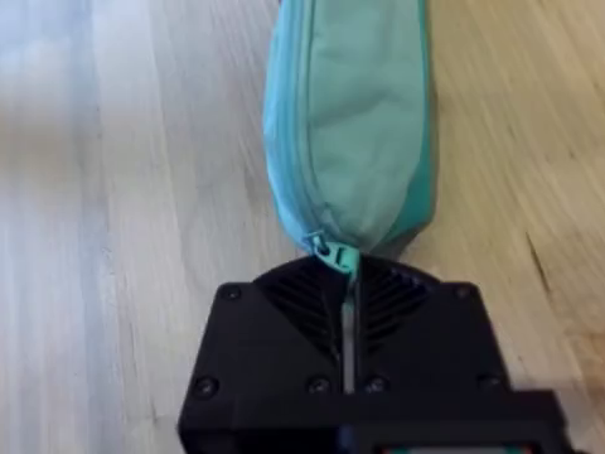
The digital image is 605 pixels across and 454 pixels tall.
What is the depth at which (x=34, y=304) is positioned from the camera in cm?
29.8

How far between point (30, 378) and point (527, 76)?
32.7 cm

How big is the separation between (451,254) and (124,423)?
0.195m

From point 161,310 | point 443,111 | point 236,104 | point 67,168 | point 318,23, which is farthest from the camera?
point 67,168

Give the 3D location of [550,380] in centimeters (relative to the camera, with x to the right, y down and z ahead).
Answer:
(11.0, 6.8, 19.6)

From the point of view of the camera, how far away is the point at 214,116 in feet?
0.954

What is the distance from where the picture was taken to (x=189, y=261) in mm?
270

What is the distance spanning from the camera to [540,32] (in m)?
0.237

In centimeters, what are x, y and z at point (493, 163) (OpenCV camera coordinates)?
(9.8, -3.3, 22.8)

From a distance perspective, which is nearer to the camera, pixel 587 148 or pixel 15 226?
pixel 587 148

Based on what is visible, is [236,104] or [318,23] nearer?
[318,23]

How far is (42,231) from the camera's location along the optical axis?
311 millimetres

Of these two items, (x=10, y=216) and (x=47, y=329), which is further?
(x=10, y=216)

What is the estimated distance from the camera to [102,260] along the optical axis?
0.290 metres

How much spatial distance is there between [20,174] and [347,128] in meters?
0.250

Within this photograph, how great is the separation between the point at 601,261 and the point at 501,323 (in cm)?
5.4

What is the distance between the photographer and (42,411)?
27.7cm

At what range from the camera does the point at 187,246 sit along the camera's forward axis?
0.898 feet

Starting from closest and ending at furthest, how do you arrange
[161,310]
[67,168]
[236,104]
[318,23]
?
[318,23], [161,310], [236,104], [67,168]

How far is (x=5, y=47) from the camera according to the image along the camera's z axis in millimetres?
369

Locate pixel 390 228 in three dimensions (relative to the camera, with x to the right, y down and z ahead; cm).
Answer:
(3.9, 0.1, 20.4)

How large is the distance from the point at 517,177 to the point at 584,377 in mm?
97

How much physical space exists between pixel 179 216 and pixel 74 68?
0.150m
